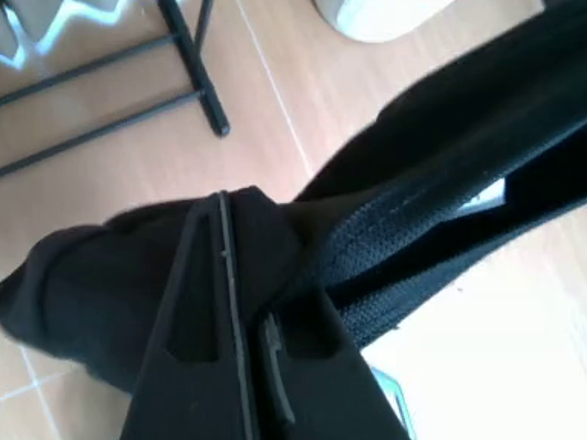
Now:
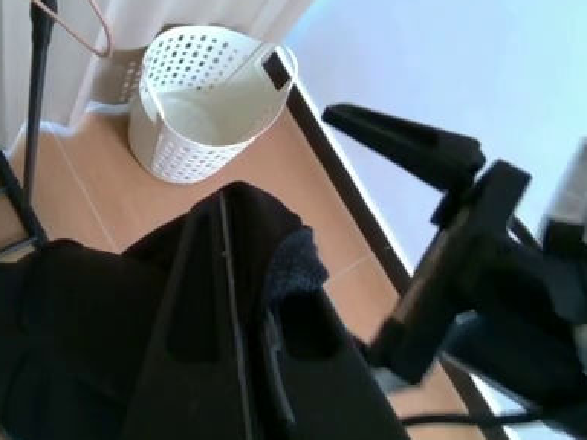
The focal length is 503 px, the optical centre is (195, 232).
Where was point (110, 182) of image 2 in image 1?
[286, 34]
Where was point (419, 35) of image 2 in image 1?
out of view
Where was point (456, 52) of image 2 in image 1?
out of view
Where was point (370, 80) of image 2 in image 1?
out of view
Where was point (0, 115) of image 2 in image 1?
out of view
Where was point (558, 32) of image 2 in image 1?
out of view
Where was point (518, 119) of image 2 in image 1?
out of view
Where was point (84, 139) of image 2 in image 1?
out of view
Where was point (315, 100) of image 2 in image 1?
out of view
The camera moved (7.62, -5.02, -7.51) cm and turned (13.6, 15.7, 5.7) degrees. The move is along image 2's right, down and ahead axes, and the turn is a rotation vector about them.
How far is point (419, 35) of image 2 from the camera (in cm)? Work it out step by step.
In image 1: out of view, so can't triangulate
Estimated depth ≈ 132.9 cm
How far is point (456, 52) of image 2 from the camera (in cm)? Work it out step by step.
In image 1: out of view, so can't triangulate
Estimated depth ≈ 127.1 cm
